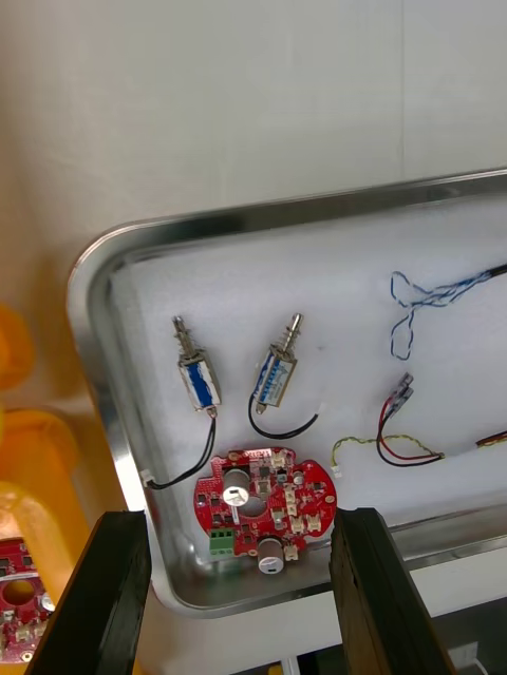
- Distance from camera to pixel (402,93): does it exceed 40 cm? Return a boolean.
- False
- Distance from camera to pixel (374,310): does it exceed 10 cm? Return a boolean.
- True
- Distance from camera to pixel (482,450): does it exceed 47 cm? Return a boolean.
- False
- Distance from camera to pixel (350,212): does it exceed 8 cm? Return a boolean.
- True
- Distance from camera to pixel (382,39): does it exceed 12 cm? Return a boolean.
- True
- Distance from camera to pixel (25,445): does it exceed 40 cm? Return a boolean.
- False
